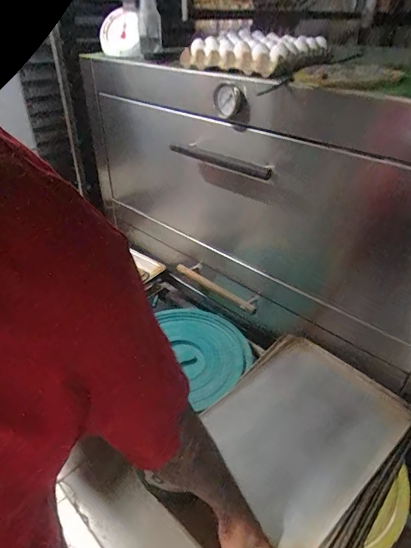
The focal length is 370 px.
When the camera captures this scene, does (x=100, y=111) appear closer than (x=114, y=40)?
No

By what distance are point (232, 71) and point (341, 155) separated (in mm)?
359

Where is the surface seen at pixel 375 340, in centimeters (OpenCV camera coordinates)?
(42.2, 16.5, 91.3)

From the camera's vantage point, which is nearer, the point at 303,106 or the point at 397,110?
the point at 397,110

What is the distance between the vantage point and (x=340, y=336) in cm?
98.0

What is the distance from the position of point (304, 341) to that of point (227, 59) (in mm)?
772

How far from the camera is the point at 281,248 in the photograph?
3.354 feet

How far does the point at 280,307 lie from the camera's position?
1.08 meters

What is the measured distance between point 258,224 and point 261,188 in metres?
0.15

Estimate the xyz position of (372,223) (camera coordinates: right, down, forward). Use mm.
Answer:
(353, -107, 778)

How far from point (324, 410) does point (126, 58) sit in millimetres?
1219

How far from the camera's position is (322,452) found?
925 millimetres

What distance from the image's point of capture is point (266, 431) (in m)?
0.99

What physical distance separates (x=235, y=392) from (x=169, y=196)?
2.216 ft

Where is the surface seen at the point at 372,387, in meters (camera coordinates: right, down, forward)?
(0.421, 0.286, 0.925)

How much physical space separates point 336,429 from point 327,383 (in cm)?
11.4

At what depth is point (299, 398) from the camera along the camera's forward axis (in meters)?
1.00

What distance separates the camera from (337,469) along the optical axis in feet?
2.94

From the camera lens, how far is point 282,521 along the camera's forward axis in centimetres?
68.5

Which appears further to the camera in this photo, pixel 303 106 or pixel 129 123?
pixel 129 123

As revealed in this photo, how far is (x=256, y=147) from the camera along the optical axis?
36.43 inches

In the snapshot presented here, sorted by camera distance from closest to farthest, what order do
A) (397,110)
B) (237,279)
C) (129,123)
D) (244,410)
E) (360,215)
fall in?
(397,110)
(360,215)
(244,410)
(237,279)
(129,123)

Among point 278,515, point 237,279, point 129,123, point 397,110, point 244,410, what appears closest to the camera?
point 397,110
